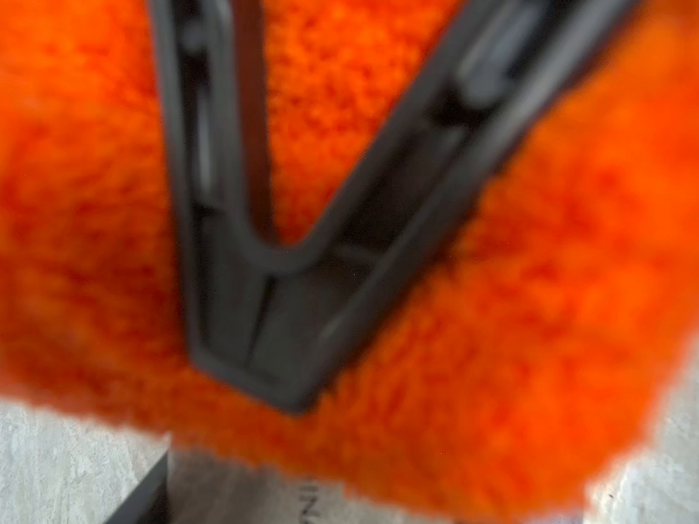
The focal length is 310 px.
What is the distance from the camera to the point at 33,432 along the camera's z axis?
0.30m

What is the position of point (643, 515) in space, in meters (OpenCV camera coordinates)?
(0.156, 0.128, 0.187)

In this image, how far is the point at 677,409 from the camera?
0.20m

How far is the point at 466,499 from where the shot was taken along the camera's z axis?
0.113 ft

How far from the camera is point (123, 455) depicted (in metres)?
0.26

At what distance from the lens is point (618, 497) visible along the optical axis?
19.1 centimetres

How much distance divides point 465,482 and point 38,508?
448 millimetres

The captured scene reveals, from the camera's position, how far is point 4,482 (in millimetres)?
286

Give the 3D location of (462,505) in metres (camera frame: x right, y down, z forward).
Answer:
(0.012, 0.025, 0.035)

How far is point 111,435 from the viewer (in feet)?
0.89

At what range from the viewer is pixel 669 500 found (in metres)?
0.19

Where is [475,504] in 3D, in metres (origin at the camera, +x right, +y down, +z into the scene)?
(0.013, 0.024, 0.034)

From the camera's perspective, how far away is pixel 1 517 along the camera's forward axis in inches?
10.73
